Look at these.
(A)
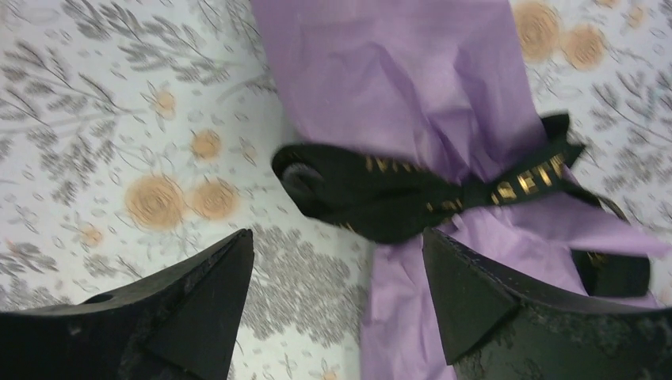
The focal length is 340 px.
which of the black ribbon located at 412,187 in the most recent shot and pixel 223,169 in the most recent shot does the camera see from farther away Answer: pixel 223,169 in the most recent shot
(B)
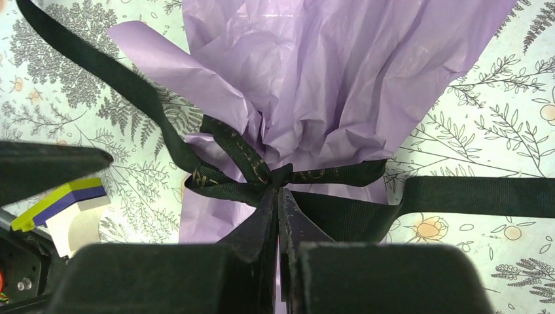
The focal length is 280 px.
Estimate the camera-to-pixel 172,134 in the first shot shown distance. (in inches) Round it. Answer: 9
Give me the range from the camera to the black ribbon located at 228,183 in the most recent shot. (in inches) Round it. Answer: 6
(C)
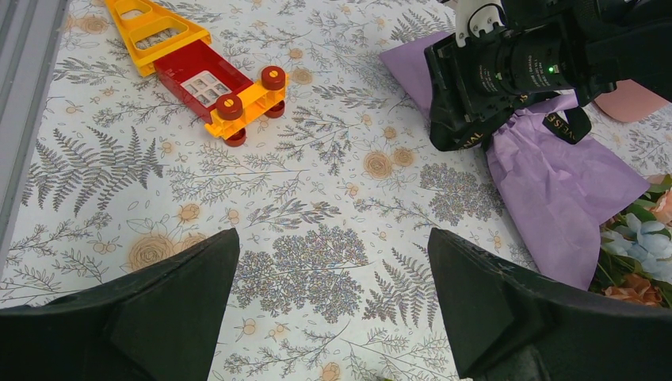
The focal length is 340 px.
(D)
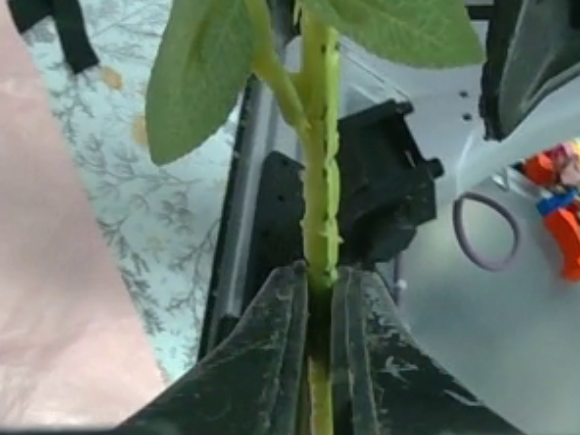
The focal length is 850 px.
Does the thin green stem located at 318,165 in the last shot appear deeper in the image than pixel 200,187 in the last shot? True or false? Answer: false
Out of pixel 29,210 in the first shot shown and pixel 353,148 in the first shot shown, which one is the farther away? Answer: pixel 29,210 in the first shot shown
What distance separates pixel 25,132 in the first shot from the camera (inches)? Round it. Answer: 9
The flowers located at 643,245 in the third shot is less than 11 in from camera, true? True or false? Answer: false
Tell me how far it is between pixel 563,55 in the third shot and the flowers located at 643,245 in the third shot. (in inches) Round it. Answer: 12
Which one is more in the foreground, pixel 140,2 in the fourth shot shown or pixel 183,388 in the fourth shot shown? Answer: pixel 183,388 in the fourth shot shown
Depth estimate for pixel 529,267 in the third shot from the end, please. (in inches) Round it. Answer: 7
